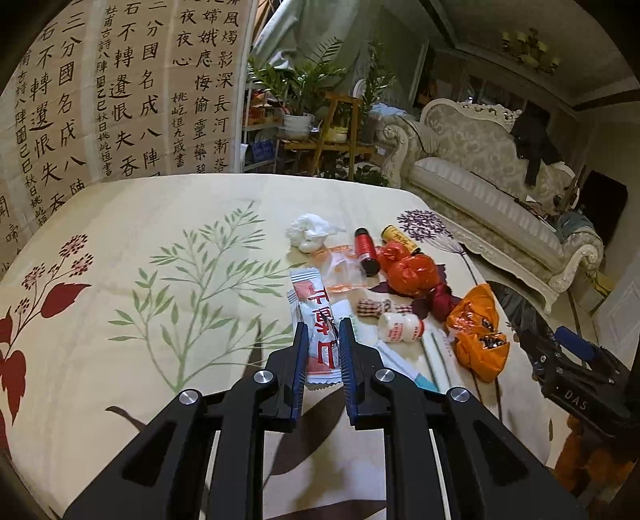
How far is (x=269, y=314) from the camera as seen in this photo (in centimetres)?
20.8

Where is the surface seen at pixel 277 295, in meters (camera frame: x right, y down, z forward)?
(-0.043, 0.024, 0.226)

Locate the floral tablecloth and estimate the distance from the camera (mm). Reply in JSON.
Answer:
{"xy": [120, 240], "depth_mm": 236}

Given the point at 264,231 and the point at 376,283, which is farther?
the point at 264,231

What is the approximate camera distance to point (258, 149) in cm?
129.5

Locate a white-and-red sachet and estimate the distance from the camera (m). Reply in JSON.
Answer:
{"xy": [315, 320], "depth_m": 0.125}

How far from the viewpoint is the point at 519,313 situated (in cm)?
40.8

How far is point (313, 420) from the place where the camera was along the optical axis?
0.15 metres

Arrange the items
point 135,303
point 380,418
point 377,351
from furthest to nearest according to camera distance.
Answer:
point 135,303, point 377,351, point 380,418

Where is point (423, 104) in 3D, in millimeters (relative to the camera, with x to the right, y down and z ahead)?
(1996, -3266, 3765)

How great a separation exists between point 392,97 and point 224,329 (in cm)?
383.6

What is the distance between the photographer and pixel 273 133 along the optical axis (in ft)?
4.26

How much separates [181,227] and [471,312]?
34.2 cm

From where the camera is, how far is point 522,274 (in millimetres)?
1272

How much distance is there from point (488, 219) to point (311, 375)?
160.6cm

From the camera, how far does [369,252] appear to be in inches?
10.41

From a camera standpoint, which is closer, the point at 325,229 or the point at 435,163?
the point at 325,229

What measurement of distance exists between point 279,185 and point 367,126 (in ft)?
3.53

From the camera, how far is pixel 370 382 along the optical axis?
3.09 inches
